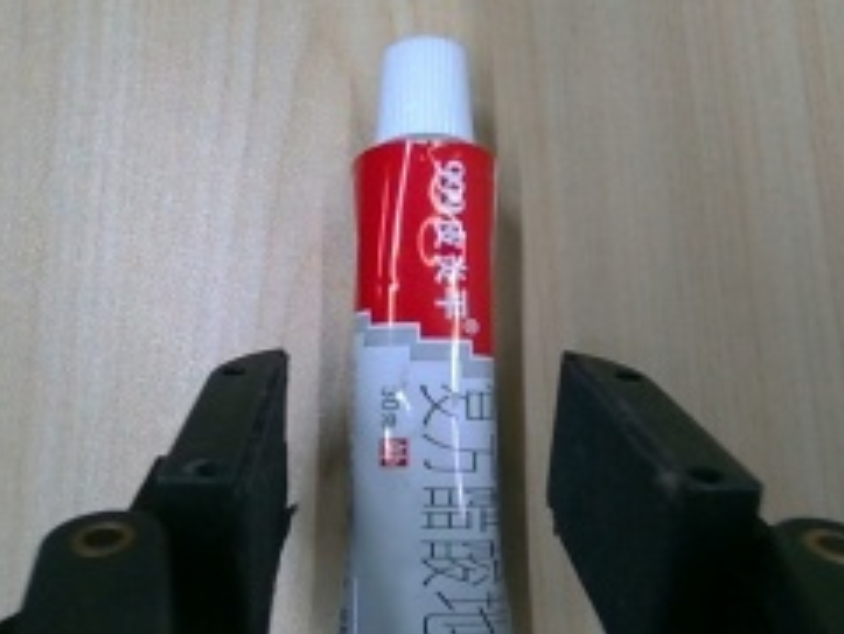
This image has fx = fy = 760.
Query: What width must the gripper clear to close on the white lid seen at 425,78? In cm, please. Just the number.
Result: 1.2
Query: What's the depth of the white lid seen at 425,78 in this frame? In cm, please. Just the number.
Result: 11.1
